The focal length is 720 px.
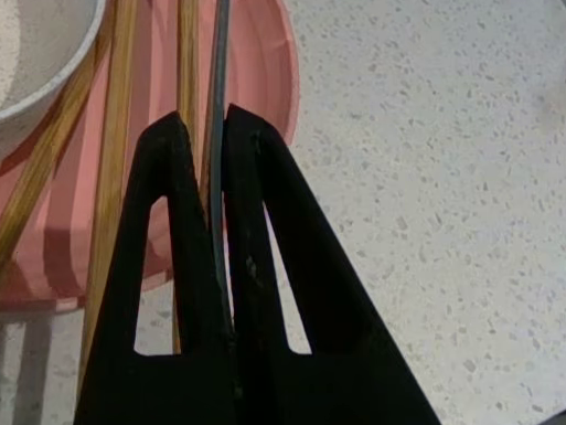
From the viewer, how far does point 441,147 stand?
1.018 feet

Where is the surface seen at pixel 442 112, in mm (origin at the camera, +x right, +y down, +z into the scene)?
(66, -44, 319)

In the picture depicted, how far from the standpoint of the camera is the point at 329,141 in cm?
28.1

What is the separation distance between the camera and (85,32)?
19.2 cm

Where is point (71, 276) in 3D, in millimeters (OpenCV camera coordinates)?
(-62, 19, 203)

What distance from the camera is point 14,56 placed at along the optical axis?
0.223m

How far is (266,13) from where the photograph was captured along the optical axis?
0.869 ft

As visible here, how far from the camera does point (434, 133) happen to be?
310 millimetres

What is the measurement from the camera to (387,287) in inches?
10.54

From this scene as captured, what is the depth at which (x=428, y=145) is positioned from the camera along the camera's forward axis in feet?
1.006

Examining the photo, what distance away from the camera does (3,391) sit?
0.193 meters
